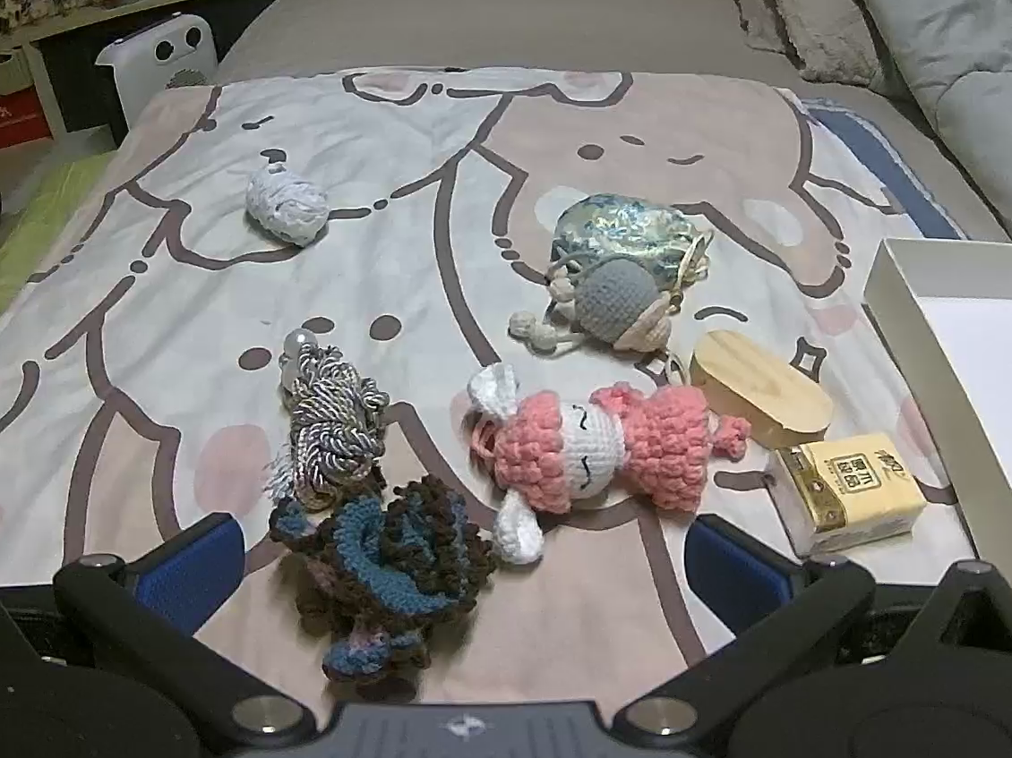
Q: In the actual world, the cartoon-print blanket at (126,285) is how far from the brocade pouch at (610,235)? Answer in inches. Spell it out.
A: Thirteen inches.
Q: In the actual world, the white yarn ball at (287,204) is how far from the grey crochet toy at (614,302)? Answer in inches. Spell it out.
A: Nine inches.
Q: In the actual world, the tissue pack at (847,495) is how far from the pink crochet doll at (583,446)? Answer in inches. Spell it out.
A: Five inches.
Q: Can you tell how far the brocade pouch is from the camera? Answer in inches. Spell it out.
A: Seventeen inches.
